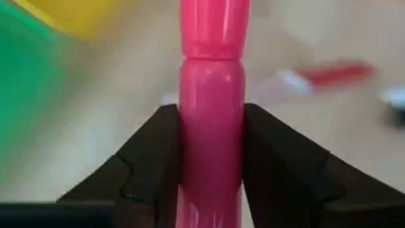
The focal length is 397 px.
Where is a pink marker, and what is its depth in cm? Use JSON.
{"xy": [213, 94], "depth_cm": 9.2}
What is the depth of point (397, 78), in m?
0.27
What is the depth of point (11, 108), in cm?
28.1
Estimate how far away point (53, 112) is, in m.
0.28
